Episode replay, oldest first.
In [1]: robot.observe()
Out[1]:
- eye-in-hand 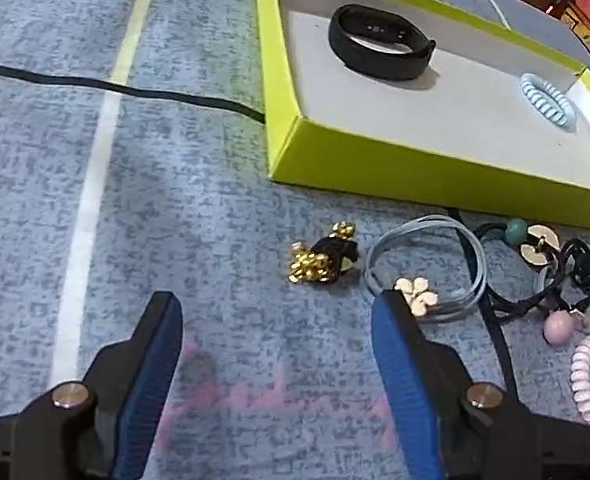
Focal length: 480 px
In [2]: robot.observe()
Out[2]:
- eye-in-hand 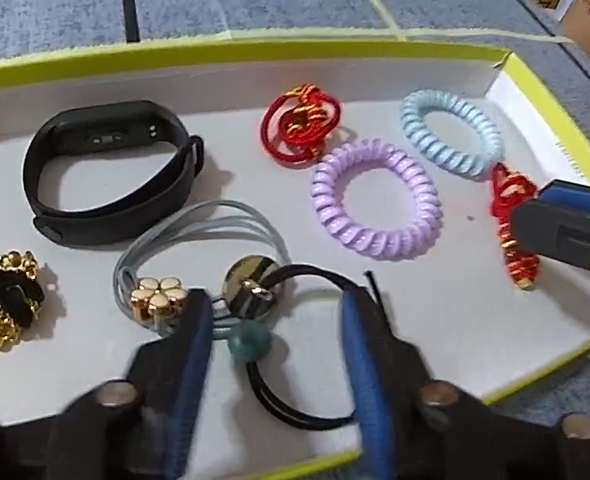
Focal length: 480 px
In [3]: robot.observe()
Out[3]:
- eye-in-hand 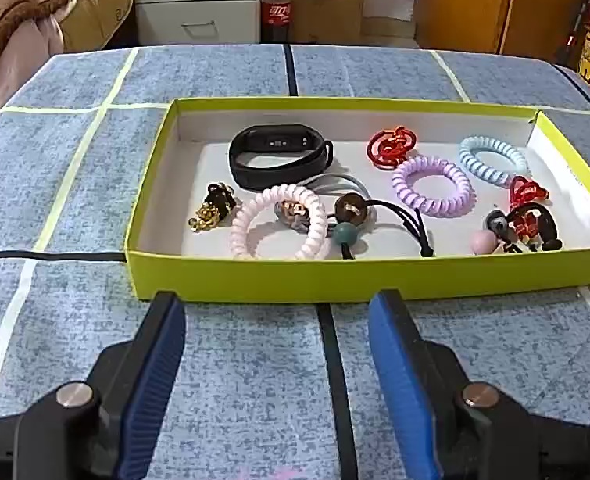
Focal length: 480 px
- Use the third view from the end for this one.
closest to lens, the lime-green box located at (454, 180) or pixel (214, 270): pixel (214, 270)
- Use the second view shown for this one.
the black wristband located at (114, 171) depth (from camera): 17.0 cm
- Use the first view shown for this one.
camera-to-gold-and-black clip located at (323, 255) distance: 16.5 cm
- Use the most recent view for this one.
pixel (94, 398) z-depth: 7.5 cm
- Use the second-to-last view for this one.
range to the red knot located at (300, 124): 19.2 cm
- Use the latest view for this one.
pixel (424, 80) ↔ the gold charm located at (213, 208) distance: 26.0 cm
